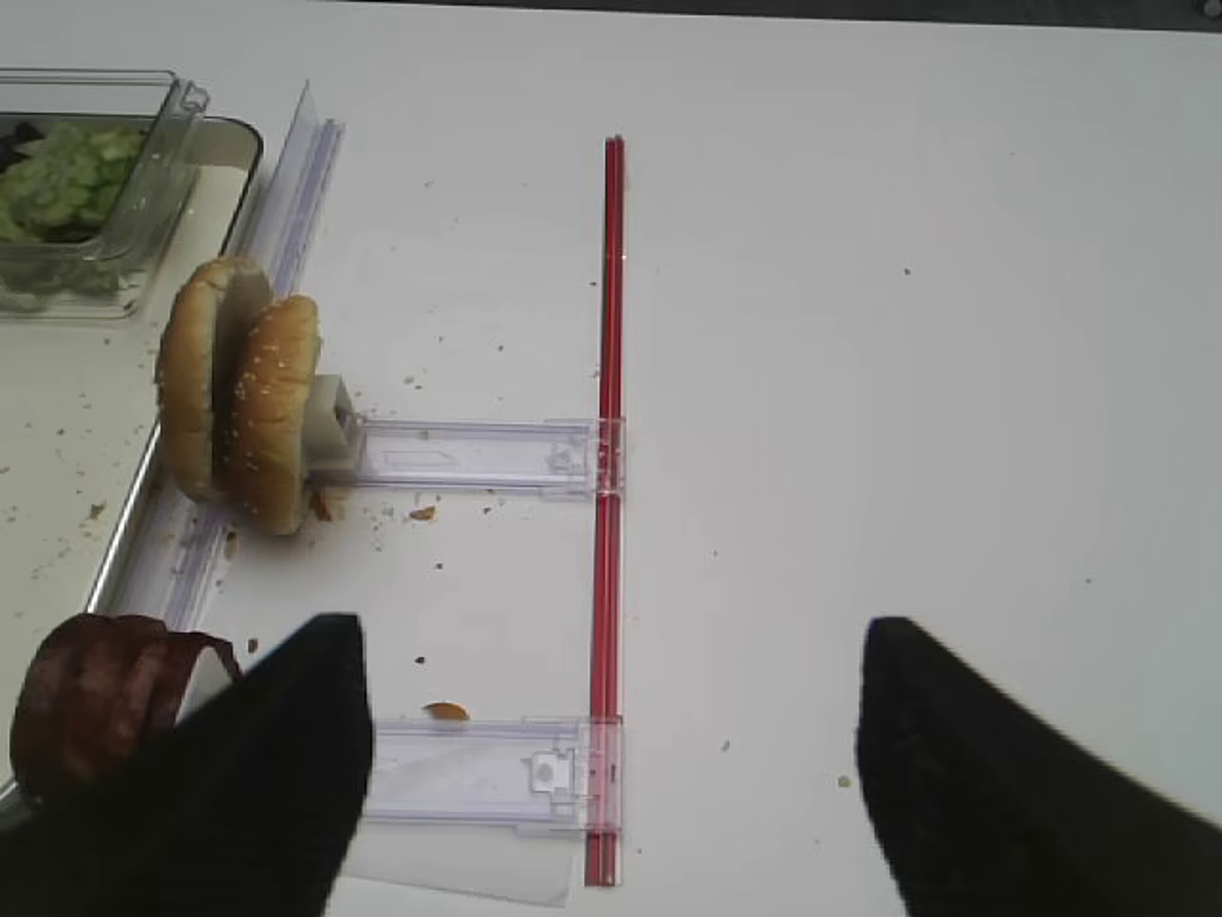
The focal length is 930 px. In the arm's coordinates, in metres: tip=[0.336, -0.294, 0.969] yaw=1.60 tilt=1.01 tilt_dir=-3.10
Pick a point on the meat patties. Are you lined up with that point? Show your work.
Meat patties: pixel (105, 698)
Going straight down, the gripper lands: below the picture
Error right in the picture: about -0.148 m
Error up in the picture: about 0.054 m
Picture right, in the arm's axes = (cos(yaw), sin(yaw)) = (cos(1.60), sin(1.60)) = (-0.029, 1.000)
Picture up, in the arm's axes = (-sin(yaw), cos(yaw)) = (-1.000, -0.029)
Move = error right * picture right + error up * picture up = -0.148 * (-0.029, 1.000) + 0.054 * (-1.000, -0.029) = (-0.050, -0.150) m
Goal = tip + move = (0.336, -0.294) + (-0.050, -0.150) = (0.286, -0.444) m
Length of the move = sqrt((-0.050)^2 + (-0.150)^2) = 0.158 m
Lined up (within 0.02 m)? 0.158 >= 0.02, so no
